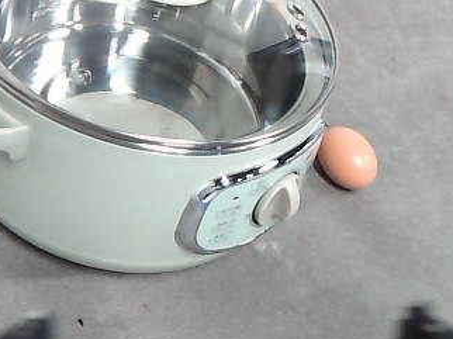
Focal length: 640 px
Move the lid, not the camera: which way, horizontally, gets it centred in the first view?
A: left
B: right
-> B
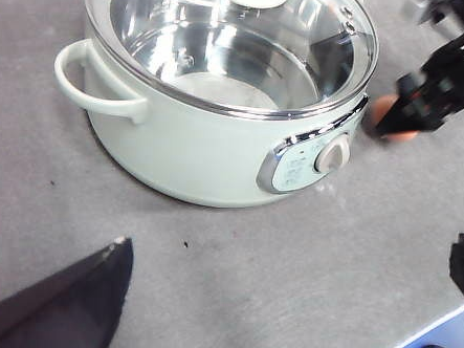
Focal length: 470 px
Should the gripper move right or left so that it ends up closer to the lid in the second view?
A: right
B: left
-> B
